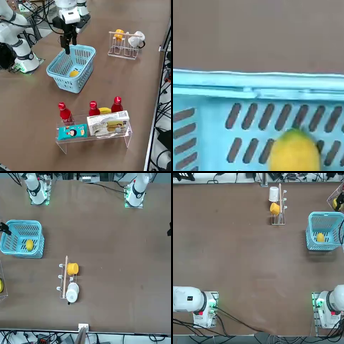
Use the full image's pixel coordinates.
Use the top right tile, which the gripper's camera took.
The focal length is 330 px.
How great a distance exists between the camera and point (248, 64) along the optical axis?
439 millimetres

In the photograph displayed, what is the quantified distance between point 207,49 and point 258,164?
0.162m

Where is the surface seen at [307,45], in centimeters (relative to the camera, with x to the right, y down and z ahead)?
(6.2, -4.9, 41.9)

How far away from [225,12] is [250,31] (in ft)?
0.121

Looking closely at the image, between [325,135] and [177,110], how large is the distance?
0.181 metres

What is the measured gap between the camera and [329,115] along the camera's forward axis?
1.381 feet

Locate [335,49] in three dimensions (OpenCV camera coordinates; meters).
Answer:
(0.095, -0.045, 0.412)

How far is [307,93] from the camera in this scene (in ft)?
0.817

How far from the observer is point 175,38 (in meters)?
0.457

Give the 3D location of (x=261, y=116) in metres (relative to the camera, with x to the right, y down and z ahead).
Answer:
(0.004, 0.041, 0.442)

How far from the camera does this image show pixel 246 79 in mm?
256

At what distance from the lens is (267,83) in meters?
0.252

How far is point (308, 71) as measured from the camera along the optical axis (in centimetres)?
42.2

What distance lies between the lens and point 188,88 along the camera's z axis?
0.266 metres

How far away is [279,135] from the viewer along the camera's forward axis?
43.8 centimetres

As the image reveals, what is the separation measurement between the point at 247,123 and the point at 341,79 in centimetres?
22.6

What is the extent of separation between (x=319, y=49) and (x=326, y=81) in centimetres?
18.1

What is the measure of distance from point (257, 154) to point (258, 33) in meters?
0.156
